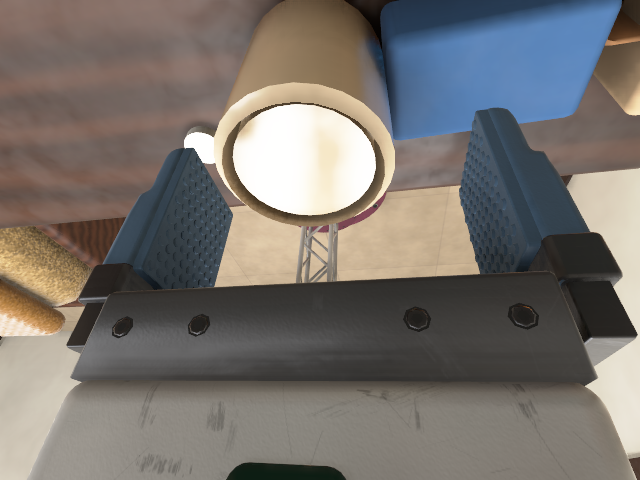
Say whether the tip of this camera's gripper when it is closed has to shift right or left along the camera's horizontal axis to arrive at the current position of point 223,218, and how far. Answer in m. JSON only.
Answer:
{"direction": "left", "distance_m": 0.045}

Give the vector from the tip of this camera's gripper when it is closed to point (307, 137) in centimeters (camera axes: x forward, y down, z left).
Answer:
(2.0, -1.9, 1.0)

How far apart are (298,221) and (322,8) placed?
0.110m

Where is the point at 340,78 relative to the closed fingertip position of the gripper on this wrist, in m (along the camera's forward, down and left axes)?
(0.007, -0.039, -0.003)

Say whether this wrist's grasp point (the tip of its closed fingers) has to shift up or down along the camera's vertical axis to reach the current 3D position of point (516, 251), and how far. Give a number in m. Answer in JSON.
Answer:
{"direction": "down", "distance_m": 0.029}

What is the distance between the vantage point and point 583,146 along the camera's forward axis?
257mm

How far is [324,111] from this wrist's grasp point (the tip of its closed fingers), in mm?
28

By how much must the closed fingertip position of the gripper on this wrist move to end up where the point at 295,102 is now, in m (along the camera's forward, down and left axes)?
(0.008, -0.029, 0.015)

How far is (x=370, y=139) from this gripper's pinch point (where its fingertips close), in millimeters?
34

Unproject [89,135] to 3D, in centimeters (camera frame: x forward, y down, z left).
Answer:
(27.1, -8.3, 18.4)

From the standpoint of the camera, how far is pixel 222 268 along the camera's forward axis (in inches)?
85.08

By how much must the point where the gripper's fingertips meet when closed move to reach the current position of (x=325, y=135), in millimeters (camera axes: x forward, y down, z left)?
(19, -19, 2)

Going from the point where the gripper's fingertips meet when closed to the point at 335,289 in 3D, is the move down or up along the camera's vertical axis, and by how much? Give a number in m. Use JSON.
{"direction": "down", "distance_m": 0.036}

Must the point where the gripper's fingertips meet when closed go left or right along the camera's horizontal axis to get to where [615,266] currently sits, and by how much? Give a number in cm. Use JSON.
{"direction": "right", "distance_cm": 5.3}

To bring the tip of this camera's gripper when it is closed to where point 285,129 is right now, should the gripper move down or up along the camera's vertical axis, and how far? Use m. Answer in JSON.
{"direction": "up", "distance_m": 0.022}

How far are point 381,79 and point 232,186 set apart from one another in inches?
3.59

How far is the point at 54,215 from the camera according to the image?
357 millimetres

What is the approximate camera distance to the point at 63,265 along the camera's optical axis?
1196mm

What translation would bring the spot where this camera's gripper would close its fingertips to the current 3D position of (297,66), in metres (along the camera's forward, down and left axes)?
(0.008, -0.044, 0.014)

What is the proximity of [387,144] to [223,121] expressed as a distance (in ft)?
0.232
